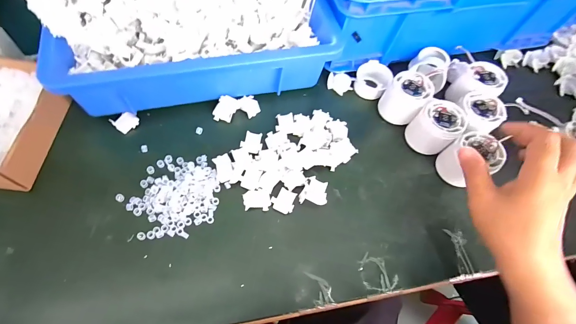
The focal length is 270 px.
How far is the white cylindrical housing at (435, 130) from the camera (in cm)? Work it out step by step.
Edge pixels: (457, 105), (413, 150)
Actual span ≈ 8.6 cm
Apparent span = sqrt((457 - 413)^2 + (150 - 105)^2) = 63 px
Distance = focal length * actual span / apparent span = 270 * 8.6 / 63 = 36.9 cm
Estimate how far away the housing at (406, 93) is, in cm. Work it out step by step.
Edge pixels: (425, 75), (384, 119)
Actual span ≈ 8.7 cm
Apparent span = sqrt((425 - 384)^2 + (119 - 75)^2) = 60 px
Distance = focal length * actual span / apparent span = 270 * 8.7 / 60 = 39.1 cm
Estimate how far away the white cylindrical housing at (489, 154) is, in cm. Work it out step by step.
Edge pixels: (435, 170), (507, 137)
Actual span ≈ 10.4 cm
Apparent span = sqrt((507 - 435)^2 + (170 - 137)^2) = 79 px
Distance = focal length * actual span / apparent span = 270 * 10.4 / 79 = 35.5 cm
